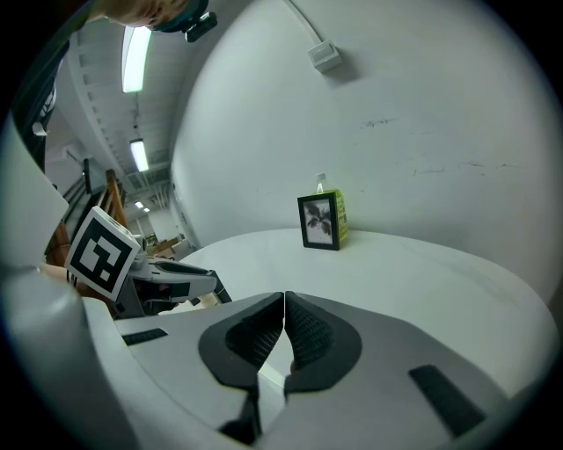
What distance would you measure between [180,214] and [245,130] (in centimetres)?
365.8

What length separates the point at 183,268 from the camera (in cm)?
19.0

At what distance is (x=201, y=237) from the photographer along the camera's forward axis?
2213 mm

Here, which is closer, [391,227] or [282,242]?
[391,227]

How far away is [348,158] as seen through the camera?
36.3 cm

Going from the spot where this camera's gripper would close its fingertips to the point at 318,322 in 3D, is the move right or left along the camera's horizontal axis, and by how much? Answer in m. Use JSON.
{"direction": "right", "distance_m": 0.027}

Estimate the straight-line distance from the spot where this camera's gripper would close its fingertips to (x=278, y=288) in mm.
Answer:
183

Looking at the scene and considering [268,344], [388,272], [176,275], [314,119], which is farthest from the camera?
[314,119]

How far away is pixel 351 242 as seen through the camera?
0.360 meters

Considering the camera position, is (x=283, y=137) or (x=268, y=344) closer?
(x=268, y=344)

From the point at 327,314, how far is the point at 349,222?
420mm

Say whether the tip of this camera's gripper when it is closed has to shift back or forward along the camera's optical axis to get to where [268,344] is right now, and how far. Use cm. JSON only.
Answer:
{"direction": "back", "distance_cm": 2.6}

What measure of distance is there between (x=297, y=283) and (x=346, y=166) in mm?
368

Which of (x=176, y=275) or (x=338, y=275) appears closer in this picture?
(x=176, y=275)

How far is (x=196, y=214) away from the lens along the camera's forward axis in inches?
74.79

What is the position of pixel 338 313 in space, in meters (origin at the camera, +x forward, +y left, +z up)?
(0.072, -0.034, -0.056)

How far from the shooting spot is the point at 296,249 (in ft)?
1.360

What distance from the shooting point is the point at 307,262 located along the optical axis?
333mm

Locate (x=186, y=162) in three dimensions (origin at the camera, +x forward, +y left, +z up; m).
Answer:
(1.429, 1.294, 0.838)

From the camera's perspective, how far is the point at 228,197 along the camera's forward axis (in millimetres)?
959

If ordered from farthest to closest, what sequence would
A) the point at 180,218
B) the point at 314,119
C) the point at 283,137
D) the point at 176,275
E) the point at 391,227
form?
the point at 180,218, the point at 283,137, the point at 314,119, the point at 391,227, the point at 176,275

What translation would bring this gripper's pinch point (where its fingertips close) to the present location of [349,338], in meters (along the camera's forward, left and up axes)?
(-0.058, -0.038, -0.001)

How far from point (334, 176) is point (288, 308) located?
0.425 m

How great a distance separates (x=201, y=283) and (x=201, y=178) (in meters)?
1.463

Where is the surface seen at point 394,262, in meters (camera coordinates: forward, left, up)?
(0.229, -0.231, -0.078)

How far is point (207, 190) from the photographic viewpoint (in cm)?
122.9

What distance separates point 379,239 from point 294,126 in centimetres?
48.1
